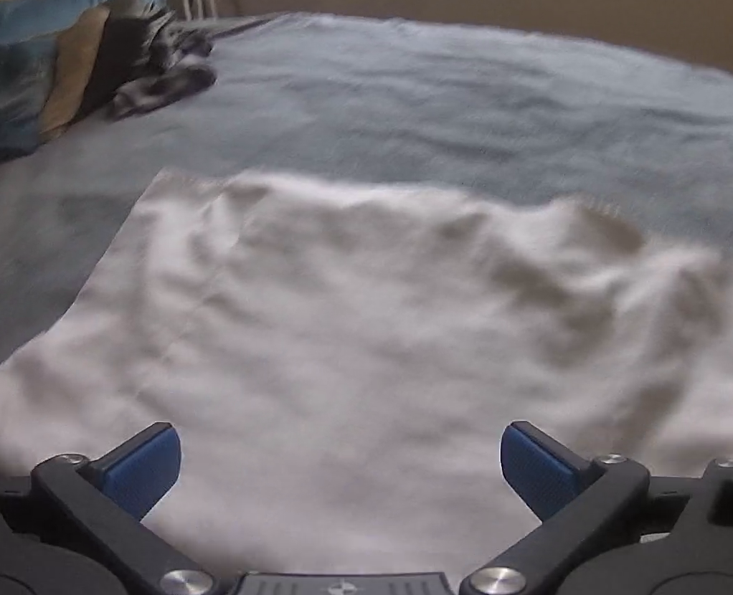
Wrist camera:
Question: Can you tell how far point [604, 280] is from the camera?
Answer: 28.0 centimetres

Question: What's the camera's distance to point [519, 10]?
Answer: 134.2 centimetres

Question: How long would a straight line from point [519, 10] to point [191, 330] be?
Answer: 146.3 centimetres

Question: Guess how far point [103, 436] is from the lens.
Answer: 22.5 centimetres

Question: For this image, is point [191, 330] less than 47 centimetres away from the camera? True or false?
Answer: True

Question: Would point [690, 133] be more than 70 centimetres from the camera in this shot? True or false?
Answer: False

